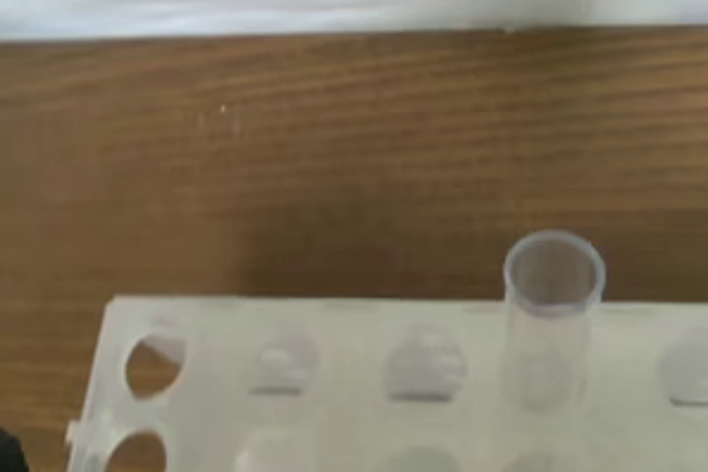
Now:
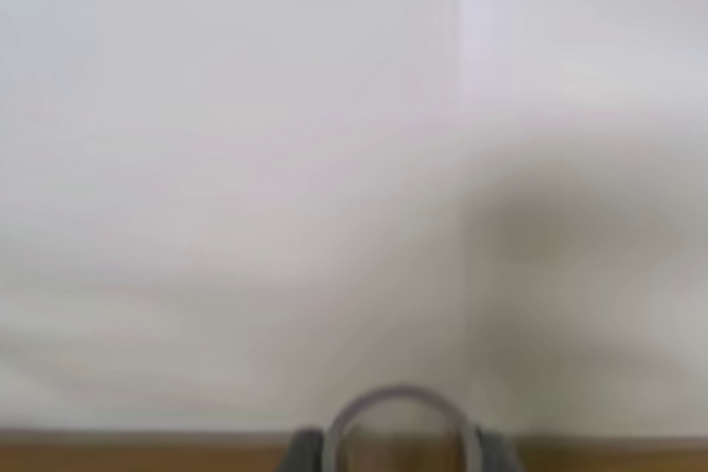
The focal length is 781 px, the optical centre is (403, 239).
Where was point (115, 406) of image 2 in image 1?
[117, 15]
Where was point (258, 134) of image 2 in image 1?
out of view
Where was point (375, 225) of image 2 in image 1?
out of view
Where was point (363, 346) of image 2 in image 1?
out of view
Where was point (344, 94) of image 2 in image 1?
out of view
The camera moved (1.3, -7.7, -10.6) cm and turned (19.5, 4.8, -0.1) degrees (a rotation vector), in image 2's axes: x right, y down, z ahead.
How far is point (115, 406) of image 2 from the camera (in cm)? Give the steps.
In image 1: (117, 15)
Lens distortion: small
Without the rotation = (117, 15) rotated by (-19.5, -4.8, 0.1) degrees = (53, 283)
Shift in y = 283 − 406 = -123 px
Pixels from centre = 283 − 239 = 44 px
Depth = (focal length × move down − pixels from centre × move ahead) / shift = (781 × (-7.7) − 44 × (-10.6)) / (-123) = (-6013.7 − (-466.4)) / (-123) = -5547.3 / (-123) = 45.1 cm
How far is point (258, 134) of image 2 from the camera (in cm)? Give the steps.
In image 1: out of view, so can't triangulate
Depth ≈ 29.1 cm
